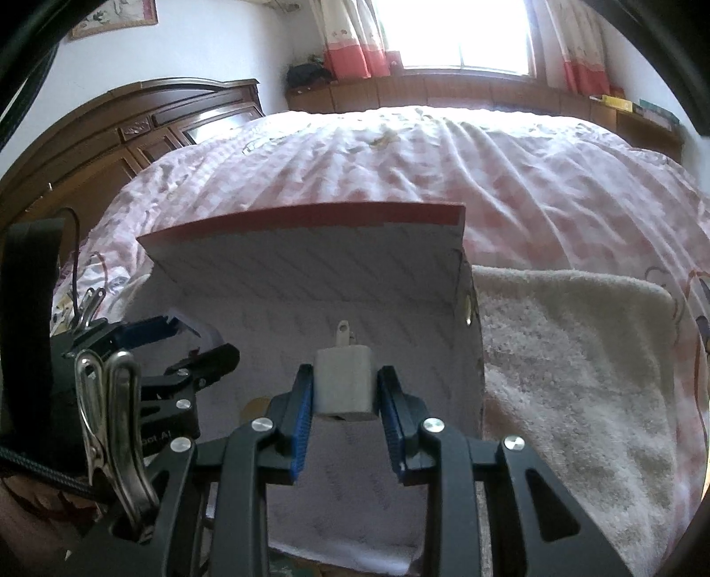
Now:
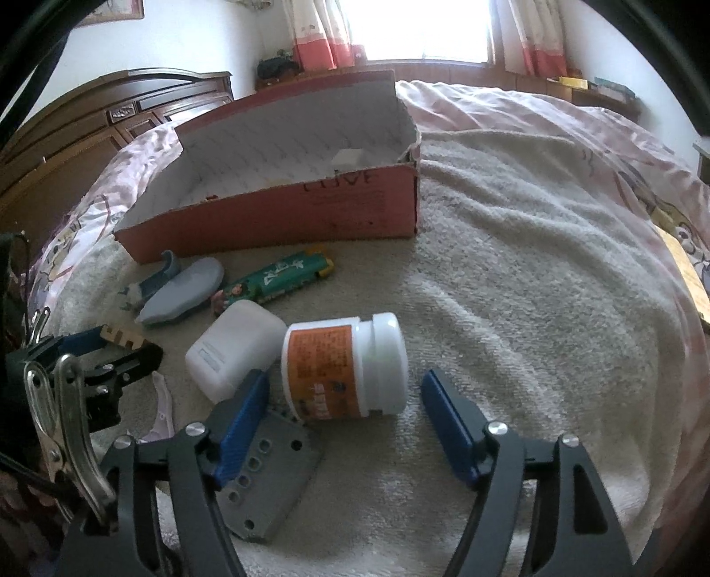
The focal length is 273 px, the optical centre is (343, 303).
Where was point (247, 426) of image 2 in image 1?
on the gripper
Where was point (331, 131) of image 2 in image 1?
[347, 282]
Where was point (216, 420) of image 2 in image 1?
on the gripper
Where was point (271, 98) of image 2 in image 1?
[247, 227]
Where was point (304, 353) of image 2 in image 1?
out of view
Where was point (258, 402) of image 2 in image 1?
on the gripper
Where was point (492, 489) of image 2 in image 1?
on the gripper
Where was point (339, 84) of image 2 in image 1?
[358, 220]
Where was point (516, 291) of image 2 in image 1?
out of view
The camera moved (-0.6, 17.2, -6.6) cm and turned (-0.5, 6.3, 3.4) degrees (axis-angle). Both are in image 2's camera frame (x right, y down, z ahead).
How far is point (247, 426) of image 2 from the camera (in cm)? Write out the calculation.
Match in image 1: it moves with the camera, so can't triangulate
Estimated depth ≈ 8.7 cm
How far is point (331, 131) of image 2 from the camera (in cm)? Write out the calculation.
Match in image 1: (347, 282)
Lens distortion: too large to triangulate
Estimated depth ≈ 25.5 cm
